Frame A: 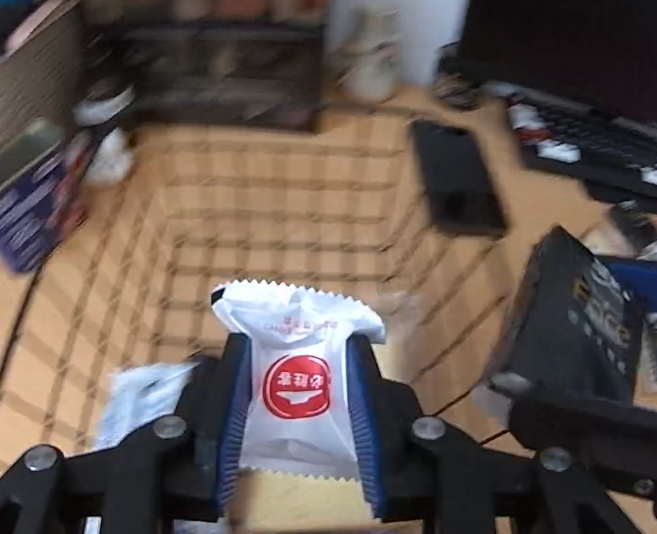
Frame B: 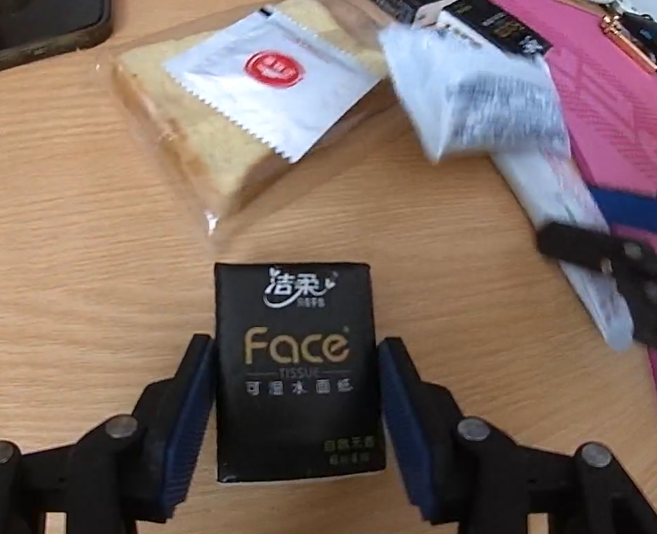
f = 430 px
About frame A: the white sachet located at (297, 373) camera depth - 12.3 cm
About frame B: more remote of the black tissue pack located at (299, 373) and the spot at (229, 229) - The spot at (229, 229)
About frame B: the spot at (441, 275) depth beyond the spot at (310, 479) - 5.9 cm
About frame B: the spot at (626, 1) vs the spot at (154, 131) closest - The spot at (154, 131)
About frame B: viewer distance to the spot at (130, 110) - 15.6 cm
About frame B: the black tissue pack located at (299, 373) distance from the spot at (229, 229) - 6.3 cm
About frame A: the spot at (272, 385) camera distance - 12.2 cm
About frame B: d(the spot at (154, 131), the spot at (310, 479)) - 12.9 cm
